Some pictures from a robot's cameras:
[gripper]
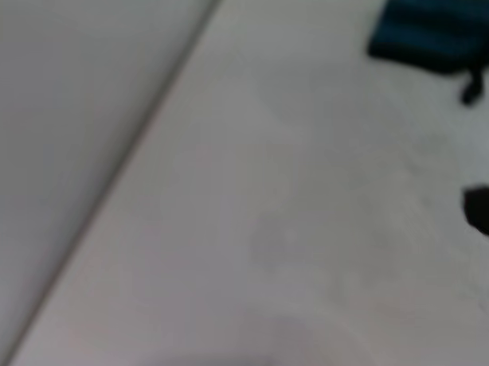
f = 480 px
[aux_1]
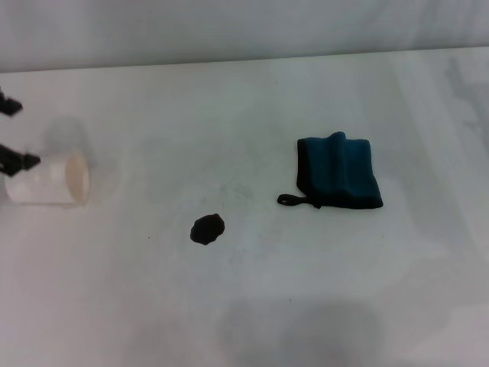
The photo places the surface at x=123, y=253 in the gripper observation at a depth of 40.3 cm.
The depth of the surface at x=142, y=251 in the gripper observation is 39.9 cm.
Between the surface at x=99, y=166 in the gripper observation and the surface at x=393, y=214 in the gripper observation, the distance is 25.8 cm.
